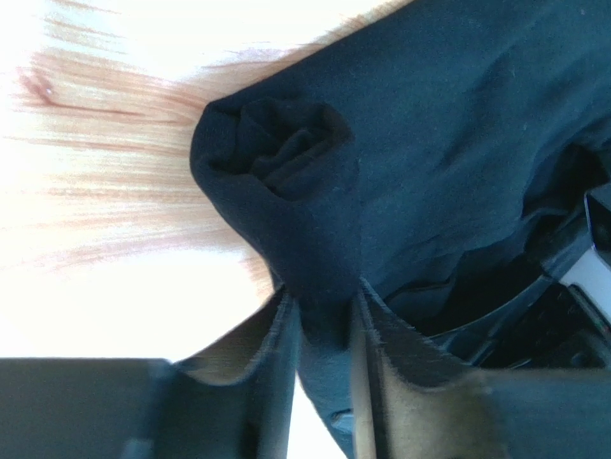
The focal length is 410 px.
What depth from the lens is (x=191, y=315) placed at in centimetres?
16.4

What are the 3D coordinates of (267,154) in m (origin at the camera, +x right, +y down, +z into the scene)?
(-0.012, -0.023, 0.130)

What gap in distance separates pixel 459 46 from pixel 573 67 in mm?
76

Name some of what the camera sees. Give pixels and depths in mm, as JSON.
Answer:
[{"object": "black cloth", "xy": [287, 182], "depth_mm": 122}]

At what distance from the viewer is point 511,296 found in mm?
202

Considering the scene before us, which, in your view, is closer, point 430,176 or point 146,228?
point 146,228

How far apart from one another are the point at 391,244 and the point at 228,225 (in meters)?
0.076

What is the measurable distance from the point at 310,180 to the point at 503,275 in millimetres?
146

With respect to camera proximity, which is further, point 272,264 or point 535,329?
point 535,329

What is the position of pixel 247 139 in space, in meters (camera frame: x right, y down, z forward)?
(-0.018, -0.028, 0.128)

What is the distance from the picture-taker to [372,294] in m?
0.120

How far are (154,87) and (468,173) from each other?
0.445 feet

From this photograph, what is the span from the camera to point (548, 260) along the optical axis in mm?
211

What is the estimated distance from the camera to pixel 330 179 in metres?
0.123

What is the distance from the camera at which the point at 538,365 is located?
185 millimetres

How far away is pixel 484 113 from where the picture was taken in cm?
17.2

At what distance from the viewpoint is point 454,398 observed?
0.032m

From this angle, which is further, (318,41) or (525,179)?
(525,179)
